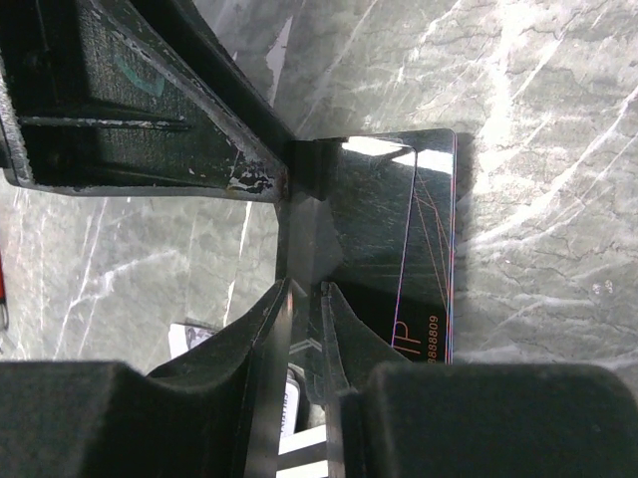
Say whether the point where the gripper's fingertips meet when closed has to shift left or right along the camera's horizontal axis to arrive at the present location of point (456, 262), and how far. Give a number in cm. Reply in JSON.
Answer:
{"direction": "right", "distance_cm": 4.7}

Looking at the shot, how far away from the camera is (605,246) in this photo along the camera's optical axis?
0.109 metres

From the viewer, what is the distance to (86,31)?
12.8 centimetres

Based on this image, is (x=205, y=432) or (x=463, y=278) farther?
(x=463, y=278)

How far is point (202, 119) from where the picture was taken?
142 millimetres

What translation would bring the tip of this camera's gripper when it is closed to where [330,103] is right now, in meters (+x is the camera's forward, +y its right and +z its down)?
(0.010, 0.009, -0.068)

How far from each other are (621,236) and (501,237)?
0.029 metres

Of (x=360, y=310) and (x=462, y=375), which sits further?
(x=360, y=310)

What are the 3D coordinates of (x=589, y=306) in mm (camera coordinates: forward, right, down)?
(113, 71, 18)

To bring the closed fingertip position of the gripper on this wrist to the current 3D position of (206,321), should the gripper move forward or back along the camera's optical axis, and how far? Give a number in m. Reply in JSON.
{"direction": "forward", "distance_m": 0.068}

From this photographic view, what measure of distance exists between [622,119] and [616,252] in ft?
0.108

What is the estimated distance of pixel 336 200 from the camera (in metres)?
0.152

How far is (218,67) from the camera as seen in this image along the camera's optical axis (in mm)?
147

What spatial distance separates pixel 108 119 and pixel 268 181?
5.5 cm

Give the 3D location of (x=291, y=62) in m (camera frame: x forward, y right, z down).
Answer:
(0.170, -0.011, -0.070)

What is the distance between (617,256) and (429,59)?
0.078 meters

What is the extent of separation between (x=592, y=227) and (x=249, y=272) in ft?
0.437

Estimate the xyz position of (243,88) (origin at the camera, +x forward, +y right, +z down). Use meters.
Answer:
(0.151, -0.026, -0.053)

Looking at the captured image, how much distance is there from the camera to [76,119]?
0.136 m

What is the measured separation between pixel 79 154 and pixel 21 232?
0.292m

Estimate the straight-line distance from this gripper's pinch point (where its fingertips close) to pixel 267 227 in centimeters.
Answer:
4.6

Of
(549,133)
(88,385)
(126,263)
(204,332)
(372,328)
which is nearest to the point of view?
(88,385)

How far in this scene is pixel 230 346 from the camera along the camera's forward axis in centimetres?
8.9

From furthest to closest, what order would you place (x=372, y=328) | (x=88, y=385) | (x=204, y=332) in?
(x=204, y=332)
(x=372, y=328)
(x=88, y=385)

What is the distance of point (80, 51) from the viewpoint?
0.132 m

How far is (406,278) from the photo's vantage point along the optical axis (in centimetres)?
13.7

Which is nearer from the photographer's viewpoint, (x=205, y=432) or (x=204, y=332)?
(x=205, y=432)
